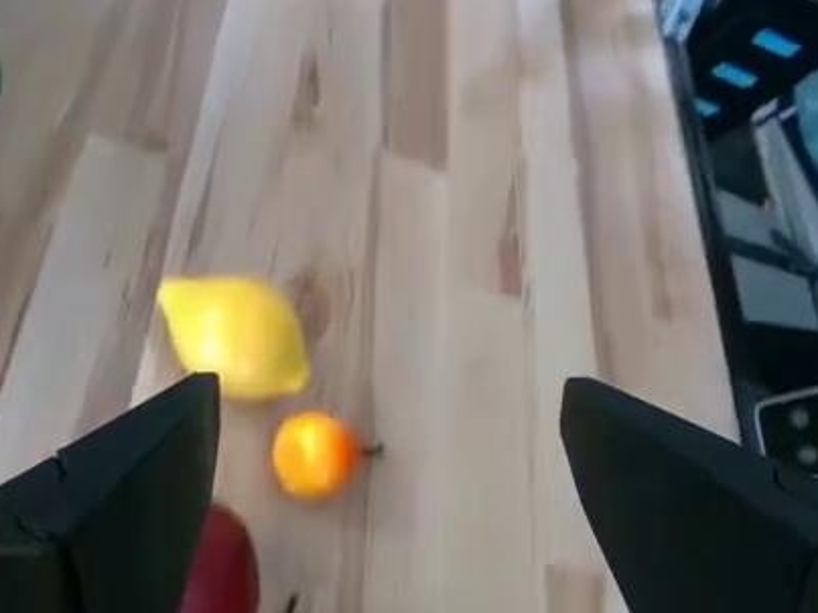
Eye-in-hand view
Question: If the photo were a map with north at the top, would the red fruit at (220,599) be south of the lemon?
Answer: yes

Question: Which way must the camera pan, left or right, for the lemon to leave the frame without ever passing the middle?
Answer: right

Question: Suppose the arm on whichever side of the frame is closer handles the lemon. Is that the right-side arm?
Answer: no

